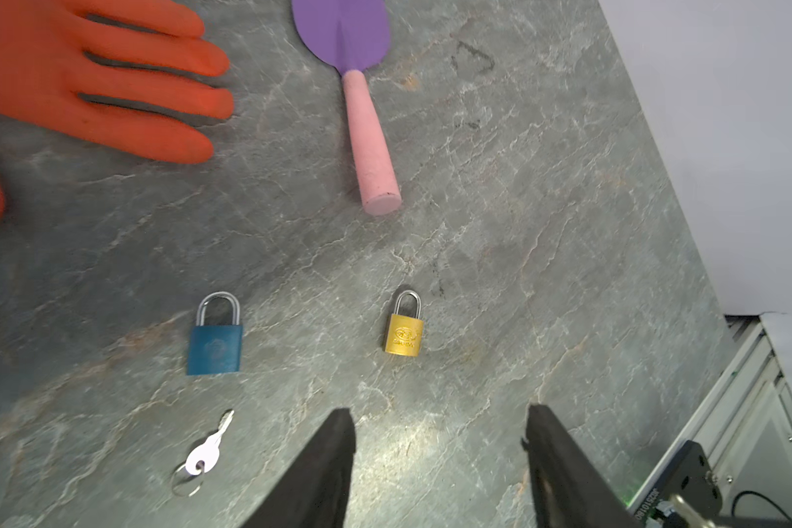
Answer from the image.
- If you listed the objects in the order a Hebrew reader scans a line, which comes first, the pink handle or the silver key @ 200,462?
(A) the pink handle (B) the silver key
- A
- If the camera were centred on the pink handle and should pan to centre the silver key @ 200,462, which pan direction would be an error, right or left?
(A) right (B) left
- A
- Suppose the image is mirrored top-to-bottom; is the gold padlock then positioned lower in it than the pink handle?
(A) yes (B) no
- B
- Which of the pink handle or the silver key @ 200,462 survives longer if the picture is cropped upward from its bottom?
(A) the pink handle (B) the silver key
- A
